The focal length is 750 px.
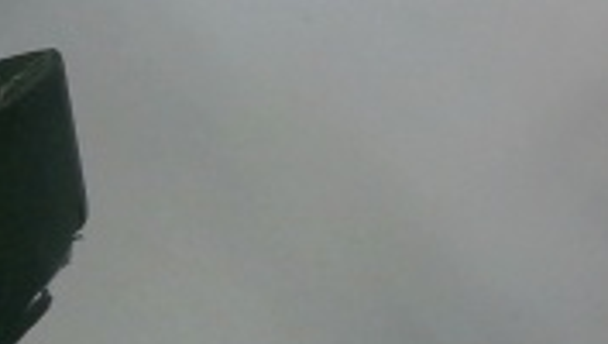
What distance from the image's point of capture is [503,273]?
19.2cm

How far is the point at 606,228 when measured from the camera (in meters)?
0.195

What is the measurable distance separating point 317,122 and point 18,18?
12.9 cm

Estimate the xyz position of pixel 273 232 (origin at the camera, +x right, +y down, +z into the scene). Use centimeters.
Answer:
(-0.8, 1.6, 21.2)

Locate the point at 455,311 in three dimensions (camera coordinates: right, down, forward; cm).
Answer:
(3.8, 3.4, 18.8)

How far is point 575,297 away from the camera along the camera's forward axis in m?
0.185

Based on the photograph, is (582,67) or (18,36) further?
(18,36)

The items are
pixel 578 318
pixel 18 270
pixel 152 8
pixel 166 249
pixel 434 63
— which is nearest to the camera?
pixel 18 270

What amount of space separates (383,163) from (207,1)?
102mm

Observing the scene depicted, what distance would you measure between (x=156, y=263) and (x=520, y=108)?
4.52 inches

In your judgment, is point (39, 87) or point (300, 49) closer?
point (39, 87)

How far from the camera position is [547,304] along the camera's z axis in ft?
0.608

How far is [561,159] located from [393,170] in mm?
49

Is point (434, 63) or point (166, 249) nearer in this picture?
point (166, 249)

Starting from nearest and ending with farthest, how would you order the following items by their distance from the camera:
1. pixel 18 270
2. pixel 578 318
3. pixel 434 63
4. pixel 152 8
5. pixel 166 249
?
pixel 18 270
pixel 578 318
pixel 166 249
pixel 434 63
pixel 152 8

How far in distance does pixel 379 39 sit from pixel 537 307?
10.8cm

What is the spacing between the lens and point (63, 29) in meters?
0.279

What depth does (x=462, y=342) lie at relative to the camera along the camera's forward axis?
0.184m

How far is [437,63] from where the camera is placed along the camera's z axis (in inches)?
9.47

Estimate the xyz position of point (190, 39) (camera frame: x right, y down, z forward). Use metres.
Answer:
(-0.039, -0.047, 0.265)

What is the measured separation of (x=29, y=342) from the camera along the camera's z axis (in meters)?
0.204

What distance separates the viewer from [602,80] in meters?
0.225

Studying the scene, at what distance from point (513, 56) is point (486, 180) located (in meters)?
0.051
